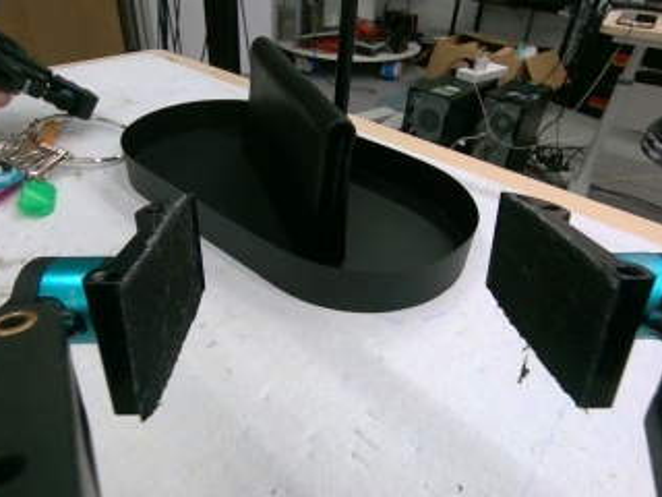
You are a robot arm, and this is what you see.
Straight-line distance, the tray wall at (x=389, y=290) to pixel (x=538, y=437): 9 centimeters.
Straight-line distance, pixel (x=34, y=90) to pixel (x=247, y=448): 36 centimeters.
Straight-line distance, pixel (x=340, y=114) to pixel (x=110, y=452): 19 centimeters.
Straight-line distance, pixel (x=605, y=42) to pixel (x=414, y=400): 267 centimeters.
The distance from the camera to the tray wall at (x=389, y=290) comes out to 24 centimeters.
